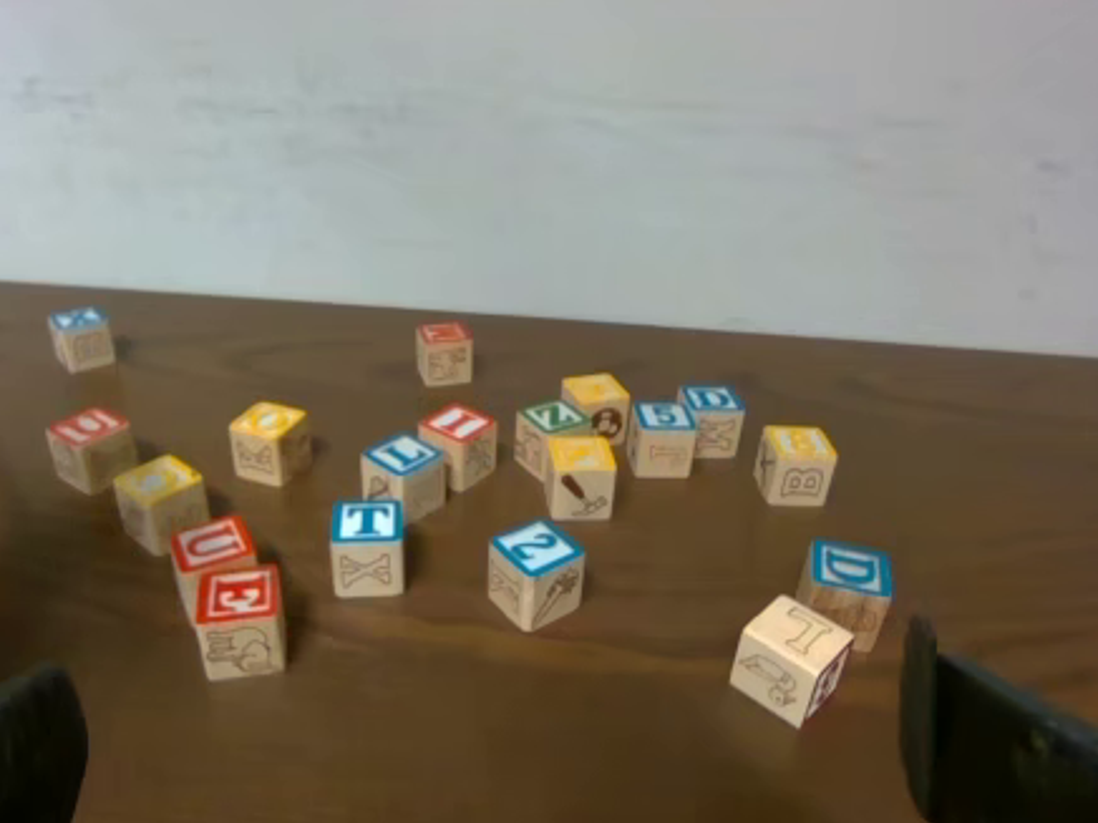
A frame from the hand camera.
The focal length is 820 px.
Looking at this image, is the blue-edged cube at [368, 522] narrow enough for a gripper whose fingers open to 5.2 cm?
yep

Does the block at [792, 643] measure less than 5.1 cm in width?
yep

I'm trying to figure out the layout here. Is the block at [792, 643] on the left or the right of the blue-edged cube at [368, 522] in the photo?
right

